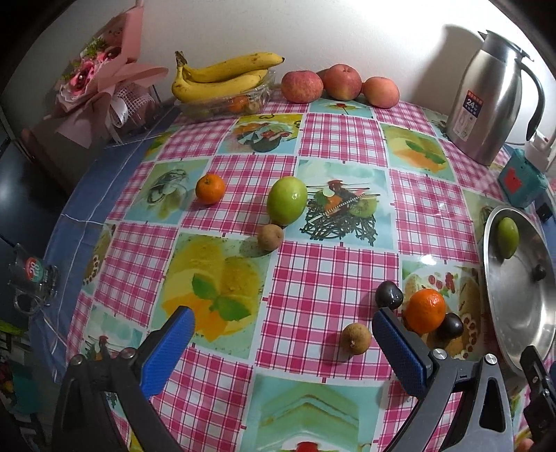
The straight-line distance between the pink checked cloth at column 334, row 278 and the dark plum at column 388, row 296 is 5.4 centimeters.
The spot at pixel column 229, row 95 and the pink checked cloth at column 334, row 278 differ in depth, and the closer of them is the pink checked cloth at column 334, row 278.
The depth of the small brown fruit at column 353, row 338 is 14.6 centimeters.
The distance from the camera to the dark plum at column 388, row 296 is 16.0 centimeters.
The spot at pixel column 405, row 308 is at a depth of 17.1 centimeters.
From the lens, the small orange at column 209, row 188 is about 22.5 centimeters away.
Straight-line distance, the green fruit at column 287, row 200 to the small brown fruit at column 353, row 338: 13.3 centimeters.
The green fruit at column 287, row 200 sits 19.6 centimeters from the camera.
